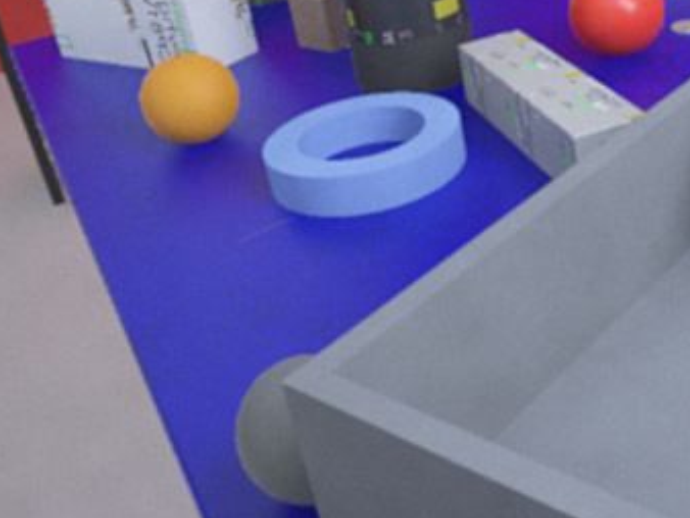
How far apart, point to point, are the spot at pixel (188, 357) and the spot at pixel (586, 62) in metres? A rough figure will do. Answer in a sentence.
The 3D distance between the spot at pixel (188, 357) and the spot at pixel (586, 62) comes to 0.36 m.
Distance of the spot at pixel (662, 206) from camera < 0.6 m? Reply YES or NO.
YES
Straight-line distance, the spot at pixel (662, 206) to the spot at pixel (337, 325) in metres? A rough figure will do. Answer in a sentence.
The actual distance between the spot at pixel (662, 206) and the spot at pixel (337, 325) is close to 0.15 m.
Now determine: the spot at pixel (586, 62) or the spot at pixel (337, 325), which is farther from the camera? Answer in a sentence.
Of the spot at pixel (586, 62) and the spot at pixel (337, 325), the one farther from the camera is the spot at pixel (586, 62).
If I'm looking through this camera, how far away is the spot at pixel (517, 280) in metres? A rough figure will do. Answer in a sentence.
Seen from the camera, the spot at pixel (517, 280) lies at a depth of 0.37 m.
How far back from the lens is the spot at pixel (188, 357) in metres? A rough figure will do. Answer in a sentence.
The spot at pixel (188, 357) lies at roughly 0.48 m from the camera.
